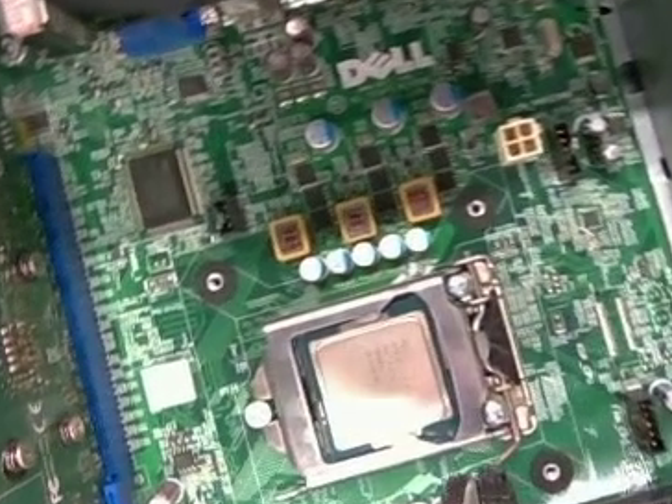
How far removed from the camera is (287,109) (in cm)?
20.8

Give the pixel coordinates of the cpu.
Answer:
[377, 384]

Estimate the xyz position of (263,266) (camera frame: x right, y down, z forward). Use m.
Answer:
(-0.020, 0.004, 0.209)

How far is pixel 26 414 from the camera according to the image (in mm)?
174

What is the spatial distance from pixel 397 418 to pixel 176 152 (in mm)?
95

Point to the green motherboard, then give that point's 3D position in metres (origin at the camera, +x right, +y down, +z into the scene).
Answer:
(189,285), at (-0.040, 0.009, 0.211)

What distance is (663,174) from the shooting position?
20.4cm

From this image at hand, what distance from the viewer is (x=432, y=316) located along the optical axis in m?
0.20

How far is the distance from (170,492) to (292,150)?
0.326 ft

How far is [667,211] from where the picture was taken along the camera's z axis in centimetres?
20.1

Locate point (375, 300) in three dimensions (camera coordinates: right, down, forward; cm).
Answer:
(1.1, 1.3, 20.1)

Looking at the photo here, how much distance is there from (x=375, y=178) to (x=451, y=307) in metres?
0.04

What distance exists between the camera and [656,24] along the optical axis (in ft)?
0.60

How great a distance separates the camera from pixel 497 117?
201 mm

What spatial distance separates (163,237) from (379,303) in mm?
64

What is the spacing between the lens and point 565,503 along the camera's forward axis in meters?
0.20
